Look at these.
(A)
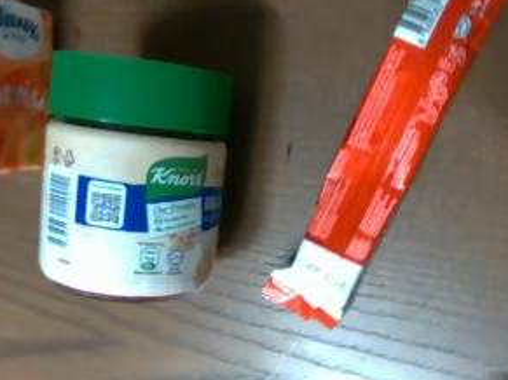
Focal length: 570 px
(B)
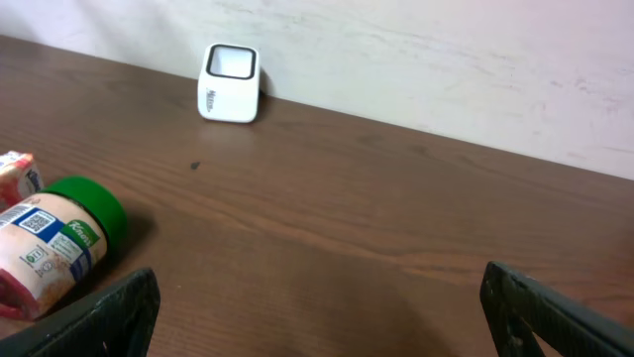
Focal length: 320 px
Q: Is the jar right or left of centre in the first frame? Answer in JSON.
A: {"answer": "left"}
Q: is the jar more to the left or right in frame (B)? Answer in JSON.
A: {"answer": "left"}
